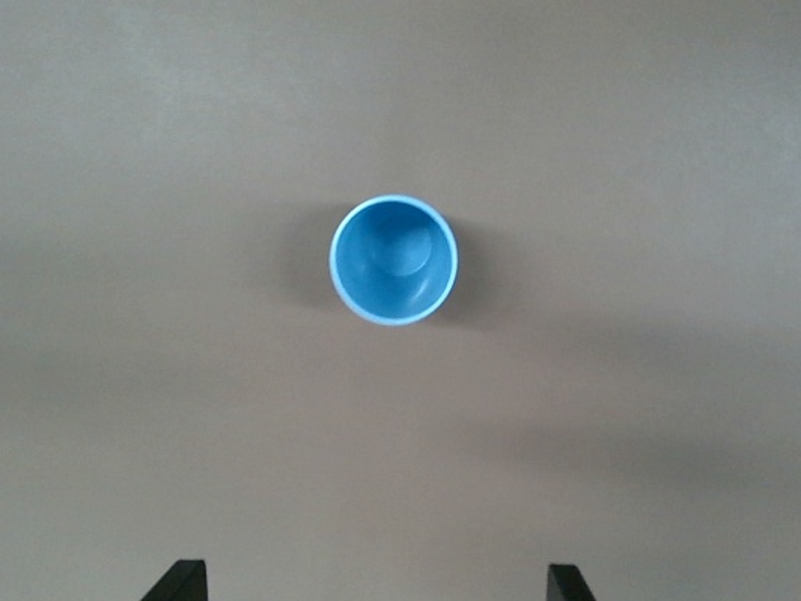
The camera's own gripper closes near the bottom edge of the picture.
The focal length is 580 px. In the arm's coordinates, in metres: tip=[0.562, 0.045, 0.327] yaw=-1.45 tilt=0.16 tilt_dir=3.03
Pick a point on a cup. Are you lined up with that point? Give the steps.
Cup: at (395, 247)
Going straight down, the gripper lands at: (418, 331)
Gap right in the picture ≈ -0.018 m
Gap up in the picture ≈ 0.067 m
Picture right, in the arm's axes = (cos(yaw), sin(yaw)) = (cos(-1.45), sin(-1.45)) = (0.121, -0.993)
Picture up, in the arm's axes = (-sin(yaw), cos(yaw)) = (0.993, 0.121)
Move = gap right × picture right + gap up × picture up = -0.018 × (0.121, -0.993) + 0.067 × (0.993, 0.121) = (0.064, 0.026) m
Target = tip + move = (0.562, 0.045) + (0.064, 0.026) = (0.626, 0.071) m
Distance to move = √(0.064² + 0.026²) = 0.069 m
Lined up (within 0.02 m)? 0.069 ≥ 0.02, so no
